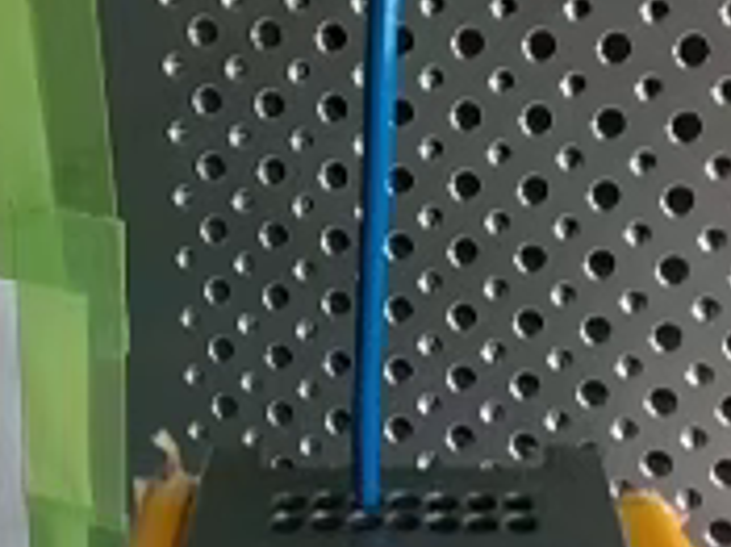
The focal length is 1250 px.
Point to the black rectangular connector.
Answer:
[403, 536]

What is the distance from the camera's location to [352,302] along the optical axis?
1.266ft

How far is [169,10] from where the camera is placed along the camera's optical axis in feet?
1.236

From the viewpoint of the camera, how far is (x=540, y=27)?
344 mm

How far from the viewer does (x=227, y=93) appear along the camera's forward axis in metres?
0.378

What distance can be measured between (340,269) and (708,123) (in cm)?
11.6

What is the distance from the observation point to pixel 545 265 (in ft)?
1.192

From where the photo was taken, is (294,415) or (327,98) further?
(294,415)

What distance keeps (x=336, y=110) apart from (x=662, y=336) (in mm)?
116

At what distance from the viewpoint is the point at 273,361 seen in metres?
0.404

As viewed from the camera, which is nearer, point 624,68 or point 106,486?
point 624,68

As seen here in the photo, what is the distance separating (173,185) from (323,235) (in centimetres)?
5.1

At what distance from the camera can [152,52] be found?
0.382 meters

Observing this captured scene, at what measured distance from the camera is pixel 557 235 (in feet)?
1.180

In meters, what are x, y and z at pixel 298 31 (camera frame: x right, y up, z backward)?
(-0.019, 0.069, -0.365)

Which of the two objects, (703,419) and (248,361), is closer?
(703,419)

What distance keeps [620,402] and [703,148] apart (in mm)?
79

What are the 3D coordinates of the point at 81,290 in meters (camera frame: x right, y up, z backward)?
(-0.094, -0.006, -0.417)
